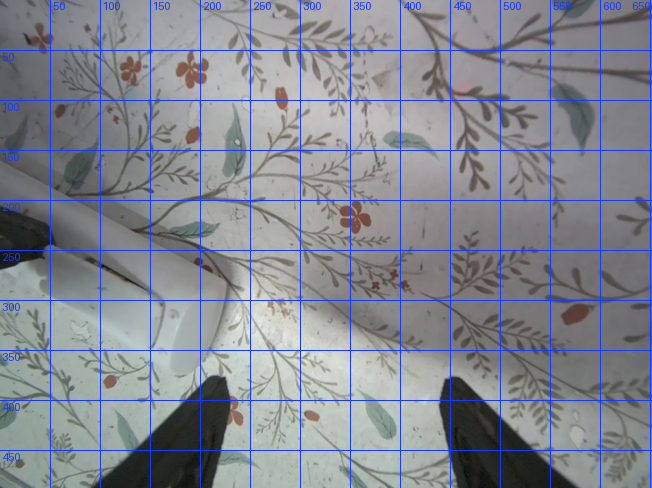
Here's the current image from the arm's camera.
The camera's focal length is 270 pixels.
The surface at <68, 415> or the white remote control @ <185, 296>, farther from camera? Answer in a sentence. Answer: As for the surface at <68, 415> and the white remote control @ <185, 296>, the farther away is the surface at <68, 415>.
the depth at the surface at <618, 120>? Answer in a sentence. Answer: In camera coordinates, the surface at <618, 120> has a depth of 10.1 cm.
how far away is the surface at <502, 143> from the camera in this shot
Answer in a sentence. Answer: The surface at <502, 143> has a depth from the camera of 11.0 cm.
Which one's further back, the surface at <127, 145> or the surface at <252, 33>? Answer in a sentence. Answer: Looking at the surface at <127, 145> and the surface at <252, 33>, the one further back is the surface at <127, 145>.
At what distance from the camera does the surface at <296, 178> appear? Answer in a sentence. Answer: Seen from the camera, the surface at <296, 178> lies at a depth of 13.1 cm.
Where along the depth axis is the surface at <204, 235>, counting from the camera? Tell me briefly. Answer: The depth of the surface at <204, 235> is 14.6 cm.
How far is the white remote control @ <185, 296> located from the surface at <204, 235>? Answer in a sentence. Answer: The vector from the white remote control @ <185, 296> to the surface at <204, 235> has a length of 3.3 cm.
